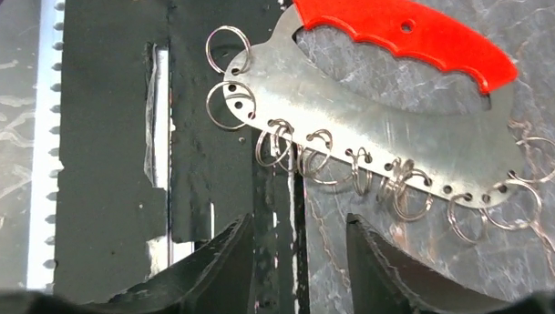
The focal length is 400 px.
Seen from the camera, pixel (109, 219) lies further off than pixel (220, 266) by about 95 millimeters.
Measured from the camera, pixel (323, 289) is 179 millimeters away.
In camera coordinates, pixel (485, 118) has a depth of 188 millimeters.
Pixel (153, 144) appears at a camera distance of 196 millimeters.
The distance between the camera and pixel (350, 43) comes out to 202 millimeters.
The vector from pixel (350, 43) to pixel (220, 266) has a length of 146 millimeters.
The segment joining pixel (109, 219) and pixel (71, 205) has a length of 20 millimeters.
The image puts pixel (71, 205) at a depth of 192 millimeters.
